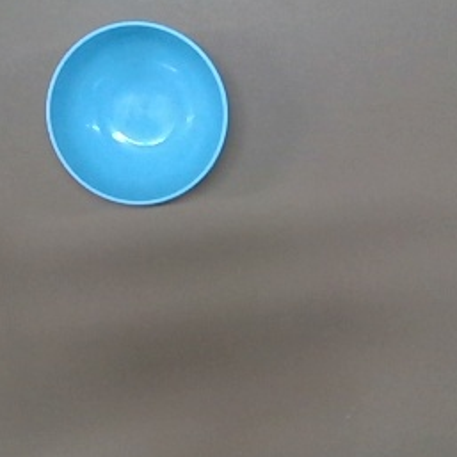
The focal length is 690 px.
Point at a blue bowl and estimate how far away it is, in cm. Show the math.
Location: (136, 96)
Edges: (136, 22), (136, 203)
Apparent span = 203 - 22 = 181 px
Physical span ≈ 13.6 cm
Depth = focal length × physical span / apparent span = 690 × 13.6 / 181 = 51.8 cm
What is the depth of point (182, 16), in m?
0.55
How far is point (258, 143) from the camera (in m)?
0.57
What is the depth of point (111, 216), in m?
0.58
